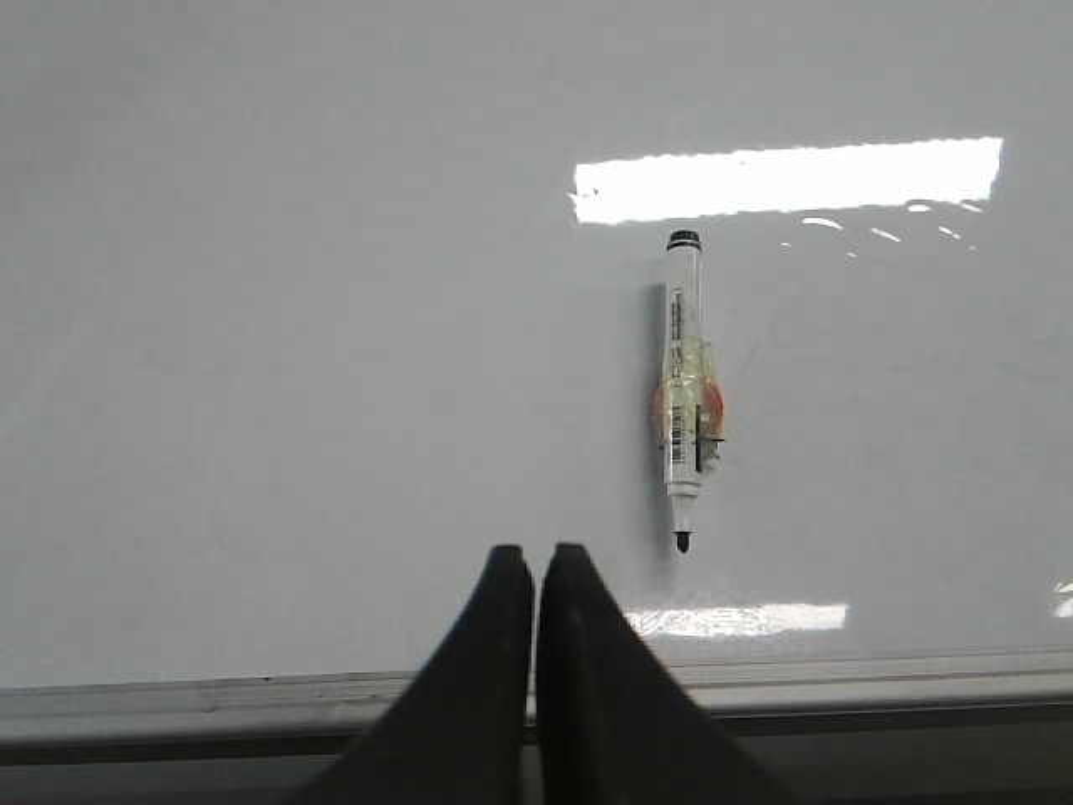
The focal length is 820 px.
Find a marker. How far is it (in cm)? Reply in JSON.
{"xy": [681, 388], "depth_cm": 33.7}
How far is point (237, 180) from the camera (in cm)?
38.9
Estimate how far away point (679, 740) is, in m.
0.071
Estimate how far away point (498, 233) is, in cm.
38.4
